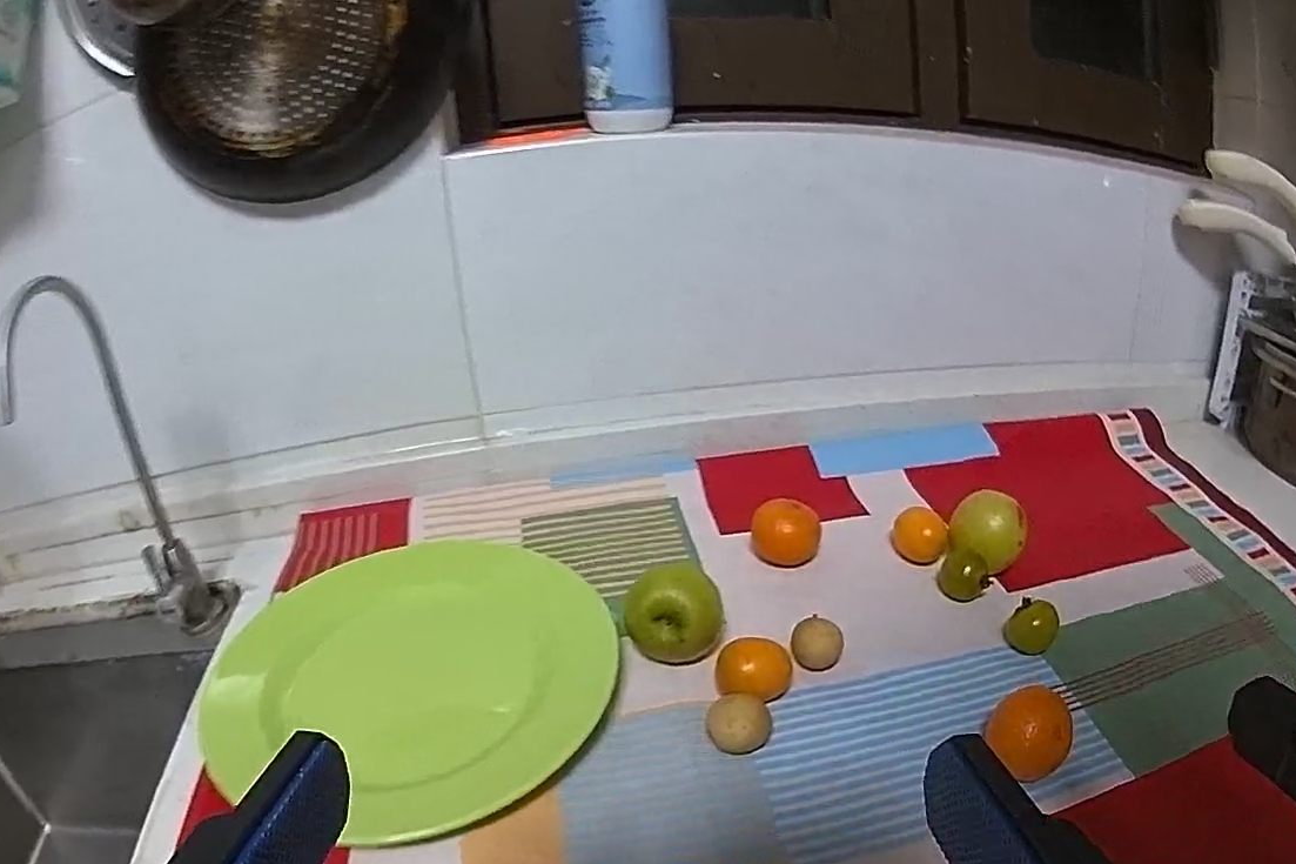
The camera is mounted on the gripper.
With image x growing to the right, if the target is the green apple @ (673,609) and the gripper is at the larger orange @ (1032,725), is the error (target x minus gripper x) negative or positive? Negative
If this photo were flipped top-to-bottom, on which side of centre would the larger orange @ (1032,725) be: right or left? Right
